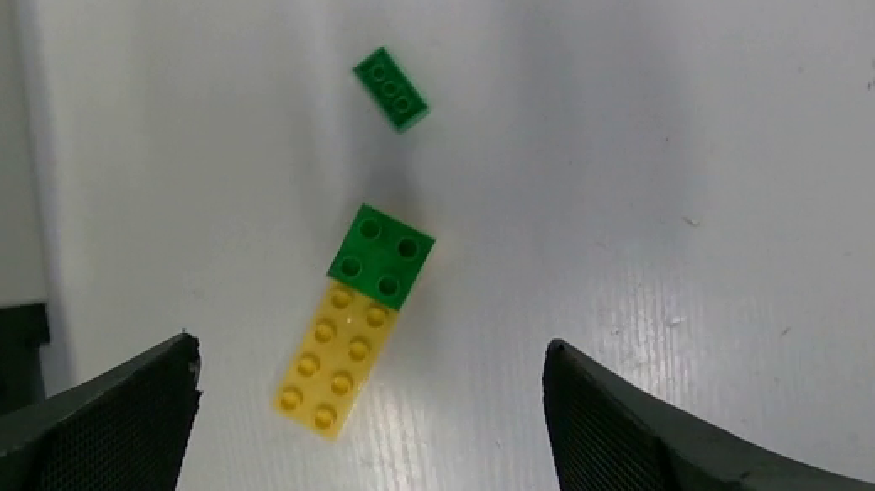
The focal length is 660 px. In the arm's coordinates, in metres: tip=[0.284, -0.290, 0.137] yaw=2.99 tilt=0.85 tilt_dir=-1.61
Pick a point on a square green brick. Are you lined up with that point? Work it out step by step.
Square green brick: pixel (382, 254)
Going straight down, the gripper lands at: (421, 304)
Offset right in the image ≈ -0.013 m
Offset up in the image ≈ 0.021 m
Image right, in the arm's axes = (cos(yaw), sin(yaw)) = (cos(2.99), sin(2.99)) = (-0.989, 0.151)
Image up, in the arm's axes = (-sin(yaw), cos(yaw)) = (-0.151, -0.989)
Move = offset right × image right + offset up × image up = -0.013 × (-0.989, 0.151) + 0.021 × (-0.151, -0.989) = (0.010, -0.023) m
Target = tip + move = (0.284, -0.290) + (0.010, -0.023) = (0.294, -0.313) m
Length of the move = √(0.010² + (-0.023)²) = 0.025 m
Lined up (within 0.02 m)? 0.025 ≥ 0.02, so no
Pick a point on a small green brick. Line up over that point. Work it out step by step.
Small green brick: pixel (391, 88)
Going straight down, the gripper lands at: (421, 304)
Offset right in the image ≈ -0.014 m
Offset up in the image ≈ 0.089 m
Image right, in the arm's axes = (cos(yaw), sin(yaw)) = (cos(2.99), sin(2.99)) = (-0.989, 0.151)
Image up, in the arm's axes = (-sin(yaw), cos(yaw)) = (-0.151, -0.989)
Move = offset right × image right + offset up × image up = -0.014 × (-0.989, 0.151) + 0.089 × (-0.151, -0.989) = (0.000, -0.090) m
Target = tip + move = (0.284, -0.290) + (0.000, -0.090) = (0.284, -0.380) m
Length of the move = √(0.000² + (-0.090)²) = 0.090 m
Lined up already (within 0.02 m)? 0.090 ≥ 0.02, so no
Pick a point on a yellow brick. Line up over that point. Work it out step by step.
Yellow brick: pixel (337, 362)
Going straight down, the gripper lands at: (421, 304)
Offset right in the image ≈ -0.035 m
Offset up in the image ≈ -0.025 m
Image right, in the arm's axes = (cos(yaw), sin(yaw)) = (cos(2.99), sin(2.99)) = (-0.989, 0.151)
Image up, in the arm's axes = (-sin(yaw), cos(yaw)) = (-0.151, -0.989)
Move = offset right × image right + offset up × image up = -0.035 × (-0.989, 0.151) + (-0.025) × (-0.151, -0.989) = (0.038, 0.019) m
Target = tip + move = (0.284, -0.290) + (0.038, 0.019) = (0.322, -0.271) m
Length of the move = √(0.038² + 0.019²) = 0.042 m
Lined up already (within 0.02 m)? 0.042 ≥ 0.02, so no
